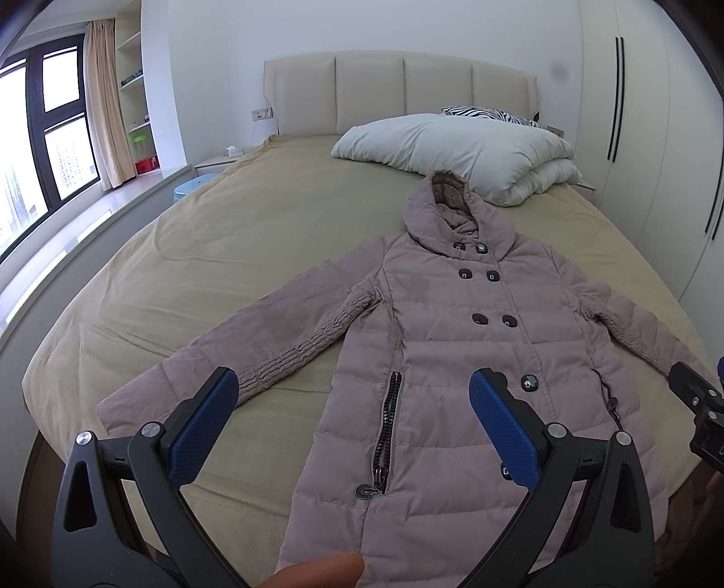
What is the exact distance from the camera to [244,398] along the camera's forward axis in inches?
12.24

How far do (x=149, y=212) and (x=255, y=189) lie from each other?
98.1 centimetres

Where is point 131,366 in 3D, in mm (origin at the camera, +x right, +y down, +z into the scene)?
(-369, 121, 342)

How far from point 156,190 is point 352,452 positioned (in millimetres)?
1797

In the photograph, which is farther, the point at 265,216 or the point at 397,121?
the point at 397,121

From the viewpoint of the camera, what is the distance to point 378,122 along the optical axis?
1024mm

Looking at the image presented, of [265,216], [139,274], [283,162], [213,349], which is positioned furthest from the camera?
[283,162]

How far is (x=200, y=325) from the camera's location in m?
0.419

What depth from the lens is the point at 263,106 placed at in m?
1.576

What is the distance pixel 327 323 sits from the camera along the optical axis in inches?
15.41

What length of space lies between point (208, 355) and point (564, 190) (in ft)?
4.538

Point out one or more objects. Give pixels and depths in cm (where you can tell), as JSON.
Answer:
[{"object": "bed", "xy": [217, 244], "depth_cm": 62.1}, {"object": "folded duvet", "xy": [457, 149], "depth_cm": 75.8}, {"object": "coat", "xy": [435, 344], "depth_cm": 33.5}, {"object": "window", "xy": [43, 130]}]

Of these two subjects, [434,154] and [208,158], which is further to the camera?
[208,158]

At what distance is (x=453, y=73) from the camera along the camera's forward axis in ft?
4.154

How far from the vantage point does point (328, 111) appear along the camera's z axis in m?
1.485

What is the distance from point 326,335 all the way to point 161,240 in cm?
62.5

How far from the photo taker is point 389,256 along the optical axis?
1.637 ft

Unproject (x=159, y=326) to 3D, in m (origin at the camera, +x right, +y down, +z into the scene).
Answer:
(-0.351, 0.060, 0.412)
